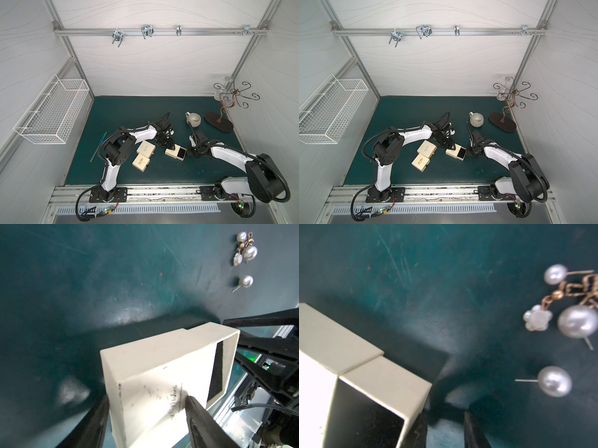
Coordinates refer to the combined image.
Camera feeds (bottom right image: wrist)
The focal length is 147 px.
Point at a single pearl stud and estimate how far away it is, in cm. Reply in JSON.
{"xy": [555, 381], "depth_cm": 7.3}
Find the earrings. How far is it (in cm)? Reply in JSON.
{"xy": [579, 321], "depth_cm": 6.6}
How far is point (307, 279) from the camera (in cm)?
11.4
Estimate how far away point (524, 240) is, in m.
0.071
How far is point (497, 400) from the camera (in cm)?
9.0
